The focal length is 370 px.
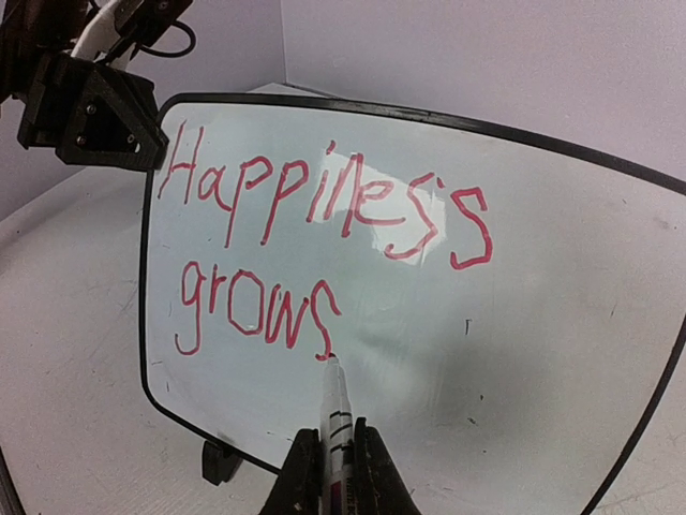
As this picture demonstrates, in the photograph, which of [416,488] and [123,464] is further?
[123,464]

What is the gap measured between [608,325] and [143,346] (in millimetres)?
265

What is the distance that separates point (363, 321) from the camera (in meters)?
0.16

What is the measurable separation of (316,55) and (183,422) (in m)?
0.73

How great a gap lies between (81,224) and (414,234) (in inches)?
18.05

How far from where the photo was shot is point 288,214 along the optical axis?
170 millimetres

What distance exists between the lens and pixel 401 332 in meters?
0.16

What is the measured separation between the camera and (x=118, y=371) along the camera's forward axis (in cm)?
27.0

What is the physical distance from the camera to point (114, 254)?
372 mm

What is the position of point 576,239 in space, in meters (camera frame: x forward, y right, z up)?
(0.128, 0.097, 0.008)

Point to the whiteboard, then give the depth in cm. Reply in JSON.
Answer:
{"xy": [536, 355], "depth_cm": 13.9}

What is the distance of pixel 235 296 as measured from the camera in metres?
0.19

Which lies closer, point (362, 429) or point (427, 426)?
point (362, 429)

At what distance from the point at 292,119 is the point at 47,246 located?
0.43 metres

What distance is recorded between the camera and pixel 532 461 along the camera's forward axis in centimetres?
14.5

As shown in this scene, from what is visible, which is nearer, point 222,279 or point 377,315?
point 377,315

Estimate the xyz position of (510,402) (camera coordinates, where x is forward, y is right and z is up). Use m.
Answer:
(0.146, 0.079, -0.065)

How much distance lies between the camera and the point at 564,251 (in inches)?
5.13

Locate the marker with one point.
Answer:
[337,402]
